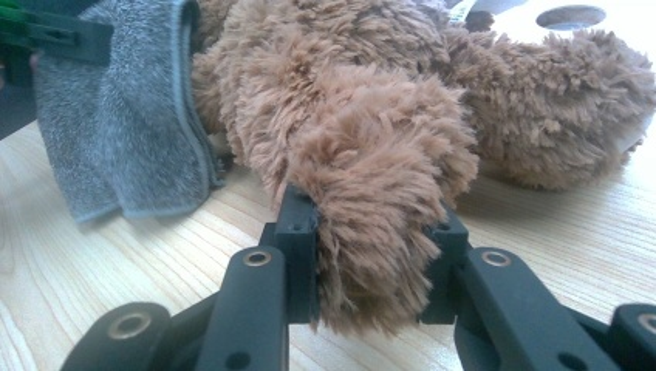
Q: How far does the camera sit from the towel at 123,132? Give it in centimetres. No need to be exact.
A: approximately 22 cm
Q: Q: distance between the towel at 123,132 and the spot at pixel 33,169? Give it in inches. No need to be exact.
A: approximately 9 in
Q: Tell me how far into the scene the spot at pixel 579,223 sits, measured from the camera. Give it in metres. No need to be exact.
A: approximately 0.16 m
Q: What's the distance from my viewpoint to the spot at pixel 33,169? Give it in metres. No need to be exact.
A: approximately 0.36 m
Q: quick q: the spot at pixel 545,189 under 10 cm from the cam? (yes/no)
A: no
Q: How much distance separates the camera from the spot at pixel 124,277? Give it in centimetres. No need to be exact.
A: approximately 21 cm
